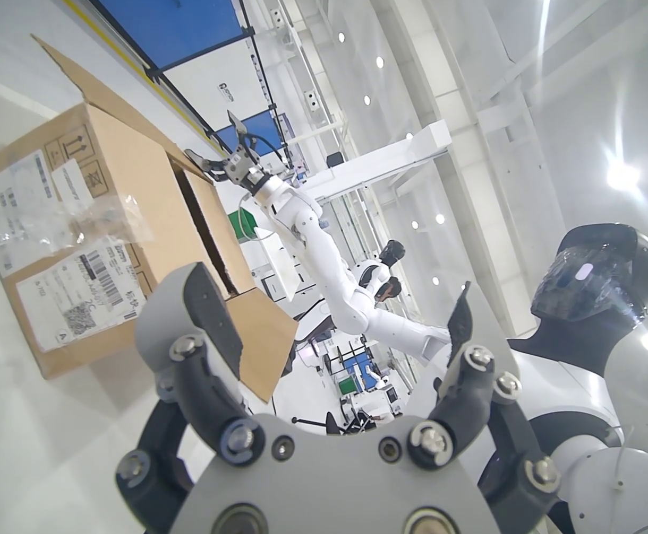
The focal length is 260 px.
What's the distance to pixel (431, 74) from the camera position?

395.8 centimeters

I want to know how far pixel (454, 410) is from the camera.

6.4 centimeters

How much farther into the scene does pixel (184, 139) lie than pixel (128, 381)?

249.5 centimeters

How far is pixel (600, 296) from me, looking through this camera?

37.3 centimeters

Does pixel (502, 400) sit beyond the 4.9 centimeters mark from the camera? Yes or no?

yes

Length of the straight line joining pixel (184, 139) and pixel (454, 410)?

352.7 centimeters

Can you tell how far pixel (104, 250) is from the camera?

24.4 centimeters

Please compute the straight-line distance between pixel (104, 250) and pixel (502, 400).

32.1 centimeters

